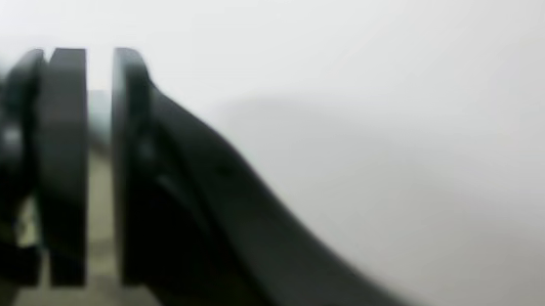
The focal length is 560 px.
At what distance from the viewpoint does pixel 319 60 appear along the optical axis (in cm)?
14.7

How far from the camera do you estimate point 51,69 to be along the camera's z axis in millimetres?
92

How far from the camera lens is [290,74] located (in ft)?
0.483

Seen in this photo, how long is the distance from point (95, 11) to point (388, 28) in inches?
2.88

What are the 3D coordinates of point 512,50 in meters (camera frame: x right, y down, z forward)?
(0.053, -0.024, 0.145)

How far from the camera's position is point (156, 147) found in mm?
88

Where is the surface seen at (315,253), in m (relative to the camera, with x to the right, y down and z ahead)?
(0.004, 0.012, 0.072)

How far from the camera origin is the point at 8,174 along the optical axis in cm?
8.0

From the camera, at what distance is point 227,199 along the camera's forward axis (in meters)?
0.078

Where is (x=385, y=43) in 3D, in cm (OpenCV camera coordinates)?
(2.5, -2.6, 14.3)

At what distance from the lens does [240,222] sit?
74 millimetres

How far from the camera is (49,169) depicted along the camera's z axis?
8.6 centimetres

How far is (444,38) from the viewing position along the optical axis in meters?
0.143
